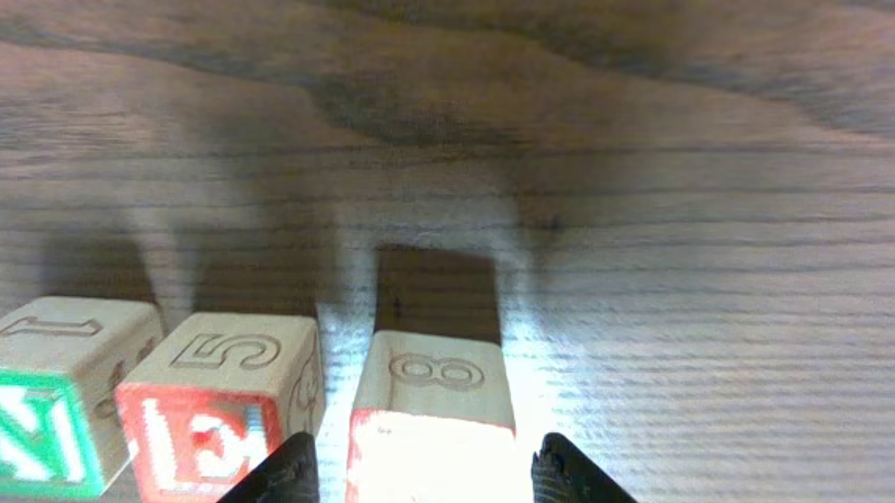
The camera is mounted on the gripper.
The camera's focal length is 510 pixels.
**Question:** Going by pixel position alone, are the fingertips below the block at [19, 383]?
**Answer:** Yes.

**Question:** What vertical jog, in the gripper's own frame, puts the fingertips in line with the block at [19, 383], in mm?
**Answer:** 16 millimeters up in the tool frame.

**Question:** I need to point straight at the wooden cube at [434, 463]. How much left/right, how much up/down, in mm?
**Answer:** Translate 3 millimeters to the right and 1 millimeter up.

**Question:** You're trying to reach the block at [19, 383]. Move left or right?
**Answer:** Should be left.

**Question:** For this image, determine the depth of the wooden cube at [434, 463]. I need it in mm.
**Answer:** It's 94 millimeters away.

